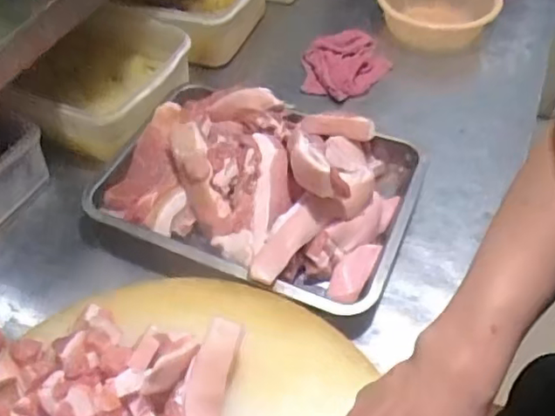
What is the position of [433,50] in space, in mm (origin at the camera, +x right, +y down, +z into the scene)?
(250, -254, 960)

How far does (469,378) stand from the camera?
0.36m

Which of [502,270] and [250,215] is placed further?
[250,215]

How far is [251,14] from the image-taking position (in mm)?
999

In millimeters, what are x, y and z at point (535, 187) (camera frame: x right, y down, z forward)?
(163, -13, 383)

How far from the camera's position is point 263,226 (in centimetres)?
63.0

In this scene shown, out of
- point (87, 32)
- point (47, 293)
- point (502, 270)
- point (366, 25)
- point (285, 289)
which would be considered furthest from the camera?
point (366, 25)

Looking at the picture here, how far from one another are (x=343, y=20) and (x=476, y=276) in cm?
88.4

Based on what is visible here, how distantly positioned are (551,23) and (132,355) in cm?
96.0

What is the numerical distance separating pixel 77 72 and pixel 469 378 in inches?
25.85

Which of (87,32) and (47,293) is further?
(87,32)

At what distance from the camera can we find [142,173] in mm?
711

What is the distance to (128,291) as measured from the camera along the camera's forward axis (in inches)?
22.99

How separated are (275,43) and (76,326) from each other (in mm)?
668

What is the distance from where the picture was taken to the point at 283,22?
1052 millimetres

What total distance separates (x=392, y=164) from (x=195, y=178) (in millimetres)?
250

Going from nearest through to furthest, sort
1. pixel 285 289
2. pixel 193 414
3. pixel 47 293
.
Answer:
pixel 193 414 → pixel 285 289 → pixel 47 293

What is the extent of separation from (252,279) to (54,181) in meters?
0.30

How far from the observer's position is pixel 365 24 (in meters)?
1.21

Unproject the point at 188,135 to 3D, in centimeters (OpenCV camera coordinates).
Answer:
(-10.3, -8.4, 68.7)

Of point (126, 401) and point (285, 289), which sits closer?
point (126, 401)

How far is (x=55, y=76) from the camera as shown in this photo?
31.44 inches

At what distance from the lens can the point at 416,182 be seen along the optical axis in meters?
0.71
